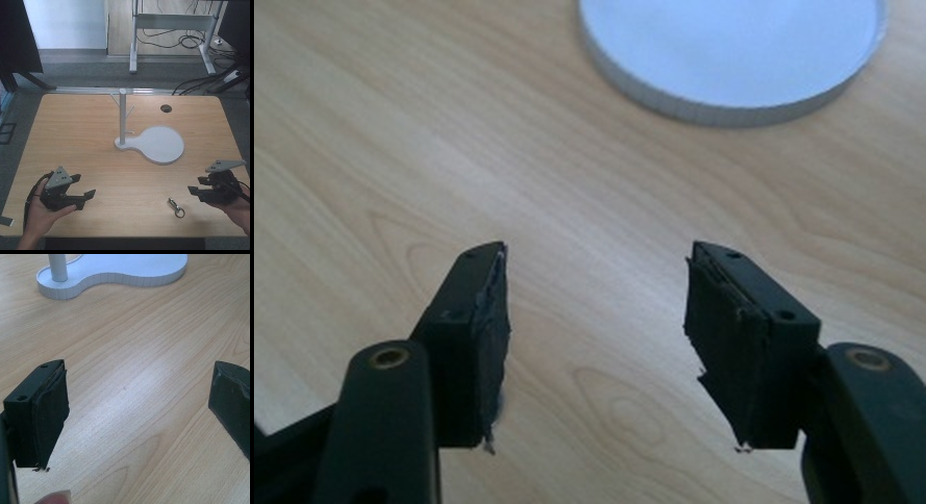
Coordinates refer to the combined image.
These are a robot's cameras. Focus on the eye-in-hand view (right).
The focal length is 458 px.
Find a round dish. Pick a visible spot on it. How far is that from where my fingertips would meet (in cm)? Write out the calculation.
Where the fingertips would meet: at (595, 278), depth ≈ 11.2 cm
Round dish: at (729, 49), depth ≈ 24.4 cm
Forward = object depth - fingertip depth = 24.4 - 11.2 = 13.2 cm
Right of the fingertips ≈ 8.2 cm
Down from the fingertips ≈ -11.5 cm
Total distance = √(forward² + right² + down²) = √(13.2² + 8.2² + (-11.5)²) = 19.3 cm
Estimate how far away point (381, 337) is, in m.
0.207
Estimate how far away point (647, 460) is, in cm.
18.3
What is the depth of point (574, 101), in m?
0.252
